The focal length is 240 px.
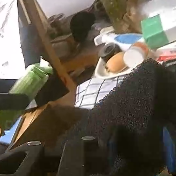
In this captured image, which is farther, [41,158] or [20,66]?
[20,66]

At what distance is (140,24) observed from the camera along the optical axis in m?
0.69

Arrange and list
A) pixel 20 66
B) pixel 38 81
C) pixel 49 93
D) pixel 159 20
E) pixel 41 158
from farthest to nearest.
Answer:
pixel 49 93 → pixel 20 66 → pixel 159 20 → pixel 38 81 → pixel 41 158

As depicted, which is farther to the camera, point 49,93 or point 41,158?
point 49,93

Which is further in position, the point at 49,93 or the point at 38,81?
the point at 49,93

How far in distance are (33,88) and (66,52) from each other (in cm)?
88.2

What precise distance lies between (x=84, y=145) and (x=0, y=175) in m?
0.04

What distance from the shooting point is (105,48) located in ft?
2.40

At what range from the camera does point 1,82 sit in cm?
32.7

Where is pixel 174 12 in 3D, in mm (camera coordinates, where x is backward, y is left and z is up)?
(-585, -220, 196)

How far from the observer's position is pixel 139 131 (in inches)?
4.78

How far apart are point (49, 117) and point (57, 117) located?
0.046 feet

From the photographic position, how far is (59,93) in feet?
2.93

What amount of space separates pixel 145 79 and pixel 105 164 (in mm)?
62

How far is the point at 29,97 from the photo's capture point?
28.6cm

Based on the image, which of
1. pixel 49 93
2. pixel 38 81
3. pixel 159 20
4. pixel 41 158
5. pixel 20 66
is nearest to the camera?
pixel 41 158

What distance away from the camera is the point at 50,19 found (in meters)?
1.32

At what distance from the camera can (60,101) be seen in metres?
0.87

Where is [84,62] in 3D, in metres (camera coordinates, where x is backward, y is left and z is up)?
(-1.120, 0.018, 0.115)

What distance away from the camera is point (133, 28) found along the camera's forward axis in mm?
756

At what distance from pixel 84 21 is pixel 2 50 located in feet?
1.46

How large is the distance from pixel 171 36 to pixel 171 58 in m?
0.06

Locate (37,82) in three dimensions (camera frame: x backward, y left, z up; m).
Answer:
(-0.289, 0.061, 0.005)
